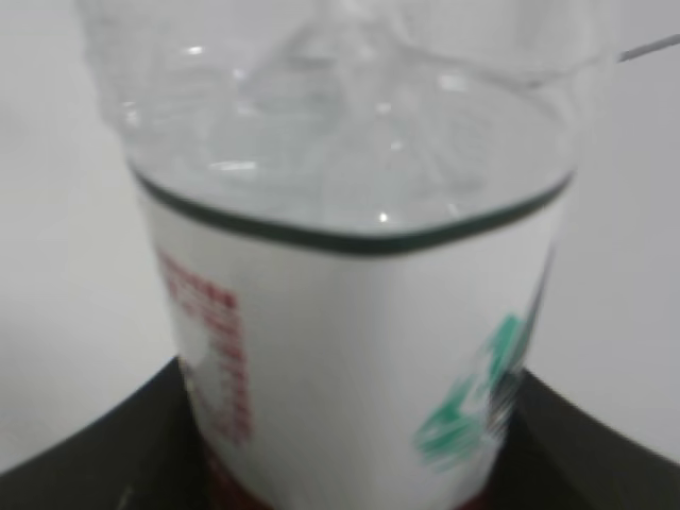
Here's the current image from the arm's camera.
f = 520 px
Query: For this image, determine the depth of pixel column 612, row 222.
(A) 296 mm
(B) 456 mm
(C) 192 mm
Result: A
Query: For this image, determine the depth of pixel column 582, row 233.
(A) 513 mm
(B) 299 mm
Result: B
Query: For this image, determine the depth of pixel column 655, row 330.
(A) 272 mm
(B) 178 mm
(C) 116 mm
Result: A
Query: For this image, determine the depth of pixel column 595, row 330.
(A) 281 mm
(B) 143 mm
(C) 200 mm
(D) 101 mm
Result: A
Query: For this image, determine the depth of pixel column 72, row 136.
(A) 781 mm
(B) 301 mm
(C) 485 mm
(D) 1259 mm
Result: B
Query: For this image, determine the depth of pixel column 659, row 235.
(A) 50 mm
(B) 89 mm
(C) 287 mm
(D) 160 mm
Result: C
